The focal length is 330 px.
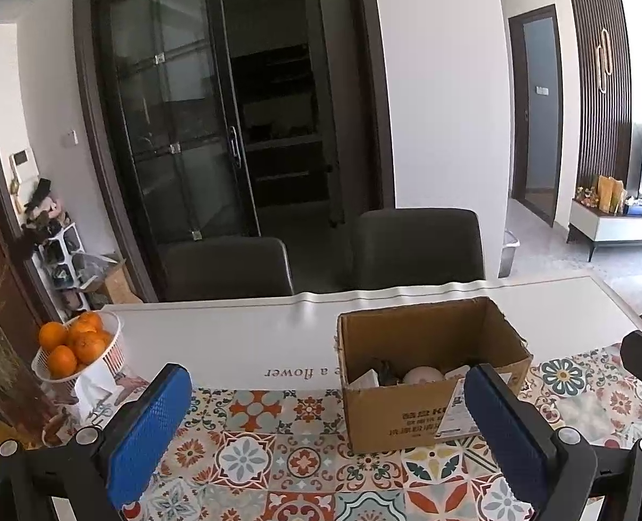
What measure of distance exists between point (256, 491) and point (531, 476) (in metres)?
0.445

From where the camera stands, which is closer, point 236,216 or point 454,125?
point 454,125

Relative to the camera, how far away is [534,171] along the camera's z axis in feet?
10.622

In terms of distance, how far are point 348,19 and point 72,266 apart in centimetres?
210.3

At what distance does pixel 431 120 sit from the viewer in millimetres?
1364

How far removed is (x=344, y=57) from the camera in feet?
4.726

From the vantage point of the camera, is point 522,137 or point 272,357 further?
point 522,137

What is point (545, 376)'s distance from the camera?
47.2cm

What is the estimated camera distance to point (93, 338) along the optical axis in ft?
1.856

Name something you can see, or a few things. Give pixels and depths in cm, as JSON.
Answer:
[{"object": "tabletop", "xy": [235, 332], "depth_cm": 71.5}]

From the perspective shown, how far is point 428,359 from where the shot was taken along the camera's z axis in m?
0.518

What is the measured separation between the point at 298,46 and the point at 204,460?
140.34 inches

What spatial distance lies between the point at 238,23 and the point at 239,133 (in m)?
2.286

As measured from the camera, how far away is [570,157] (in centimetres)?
215.7

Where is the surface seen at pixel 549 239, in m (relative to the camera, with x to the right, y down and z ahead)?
(2.045, -0.211, 2.464)

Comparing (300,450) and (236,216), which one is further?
(236,216)

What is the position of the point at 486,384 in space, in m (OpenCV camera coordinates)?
(0.054, 0.040, 0.094)

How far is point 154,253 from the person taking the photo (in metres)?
1.896
